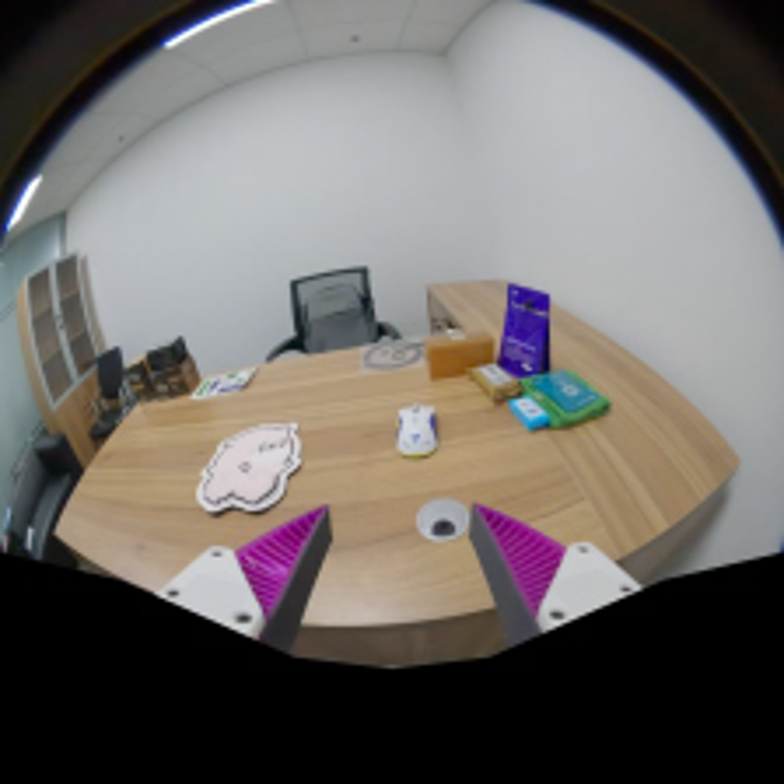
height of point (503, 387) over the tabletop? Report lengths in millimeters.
Approximately 29 mm.
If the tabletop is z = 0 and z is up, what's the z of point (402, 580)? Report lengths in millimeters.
Approximately 0 mm.
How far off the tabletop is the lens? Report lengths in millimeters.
Approximately 325 mm.
